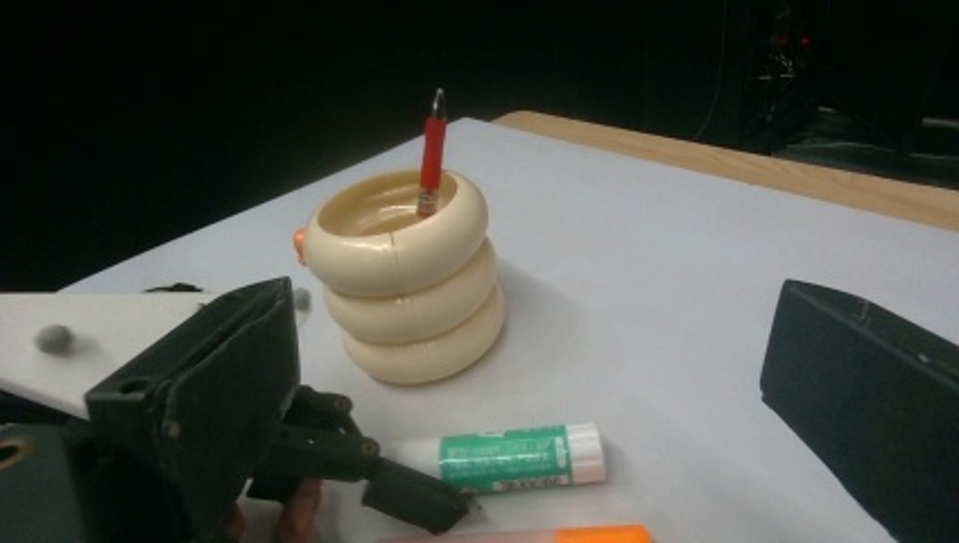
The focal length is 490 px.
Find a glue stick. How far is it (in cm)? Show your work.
Position in the image: (541, 458)
Endpoints: (492, 433), (497, 489)
Size in the image = √((497 - 492)² + (489 - 433)²) = 56 px
True size ≈ 2.4 cm
Distance from the camera = focal length × true size / size in the image = 490 × 2.4 / 56 = 21.0 cm
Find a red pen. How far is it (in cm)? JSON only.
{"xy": [435, 130], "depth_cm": 24.8}
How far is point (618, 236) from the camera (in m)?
0.377
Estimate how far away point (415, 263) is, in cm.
23.6
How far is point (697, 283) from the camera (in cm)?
31.6
